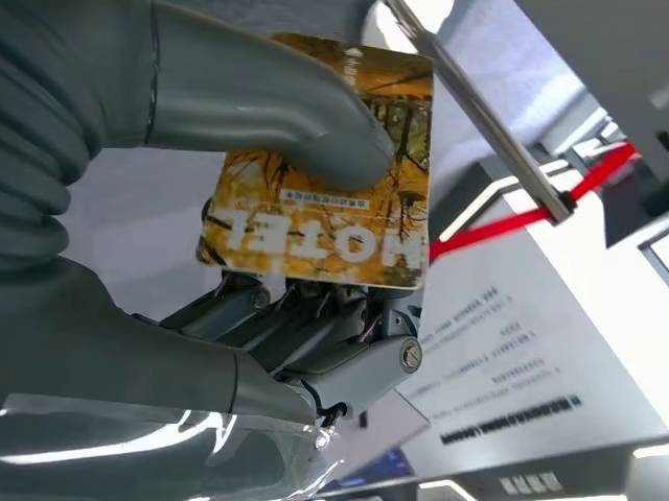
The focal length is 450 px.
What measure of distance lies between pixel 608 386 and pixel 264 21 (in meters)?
2.744

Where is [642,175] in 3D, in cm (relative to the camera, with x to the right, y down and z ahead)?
(63.6, -15.5, 87.3)

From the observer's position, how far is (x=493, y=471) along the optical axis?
343.2cm

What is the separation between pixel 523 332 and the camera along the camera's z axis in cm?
297.2

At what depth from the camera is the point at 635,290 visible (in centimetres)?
294.6

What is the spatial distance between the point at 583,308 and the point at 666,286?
1.063m

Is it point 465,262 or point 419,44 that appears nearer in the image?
point 419,44

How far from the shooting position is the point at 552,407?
9.635ft

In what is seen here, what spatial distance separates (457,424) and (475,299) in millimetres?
1157

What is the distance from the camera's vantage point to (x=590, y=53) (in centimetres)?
87.0

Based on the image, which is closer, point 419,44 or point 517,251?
point 419,44

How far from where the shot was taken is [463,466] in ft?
12.063

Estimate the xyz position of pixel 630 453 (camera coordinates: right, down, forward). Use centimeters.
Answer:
(183.7, 126.4, 260.2)

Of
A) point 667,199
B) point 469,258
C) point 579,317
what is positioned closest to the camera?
point 667,199

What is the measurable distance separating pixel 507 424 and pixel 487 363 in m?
0.482

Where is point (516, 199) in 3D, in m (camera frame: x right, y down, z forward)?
(1.229, -0.342, 2.936)

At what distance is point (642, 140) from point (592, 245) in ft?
8.305

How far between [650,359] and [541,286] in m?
0.805

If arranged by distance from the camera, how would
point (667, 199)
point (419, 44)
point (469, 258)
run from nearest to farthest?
point (667, 199) → point (419, 44) → point (469, 258)

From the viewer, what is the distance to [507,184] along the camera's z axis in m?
2.954

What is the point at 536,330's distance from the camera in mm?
2897

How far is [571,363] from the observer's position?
108.84 inches

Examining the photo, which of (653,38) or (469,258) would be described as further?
(469,258)
